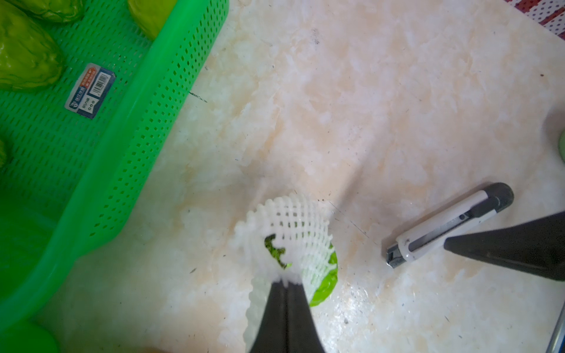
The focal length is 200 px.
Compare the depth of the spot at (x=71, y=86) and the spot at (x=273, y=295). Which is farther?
the spot at (x=71, y=86)
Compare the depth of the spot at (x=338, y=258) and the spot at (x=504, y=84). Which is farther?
the spot at (x=504, y=84)
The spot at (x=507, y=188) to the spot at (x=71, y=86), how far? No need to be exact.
498 millimetres
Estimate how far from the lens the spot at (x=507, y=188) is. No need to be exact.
223 millimetres
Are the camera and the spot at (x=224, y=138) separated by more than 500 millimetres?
nope
